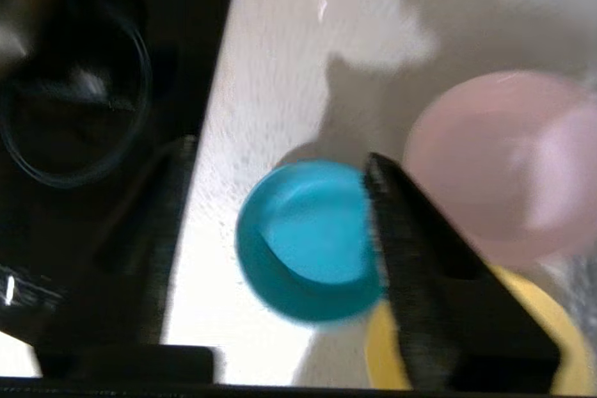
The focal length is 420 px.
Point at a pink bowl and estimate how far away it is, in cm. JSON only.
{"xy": [517, 162], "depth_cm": 31.1}
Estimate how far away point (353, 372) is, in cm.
31.8
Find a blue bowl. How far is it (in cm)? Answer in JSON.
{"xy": [305, 237], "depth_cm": 34.0}
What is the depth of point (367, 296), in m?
0.30
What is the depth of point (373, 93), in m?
0.35
